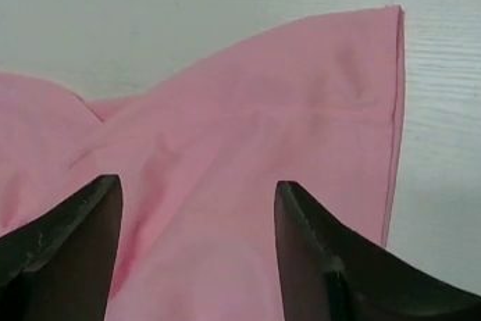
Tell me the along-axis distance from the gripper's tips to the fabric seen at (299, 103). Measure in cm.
18.5 cm.
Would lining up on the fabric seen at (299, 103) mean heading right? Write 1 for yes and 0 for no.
1
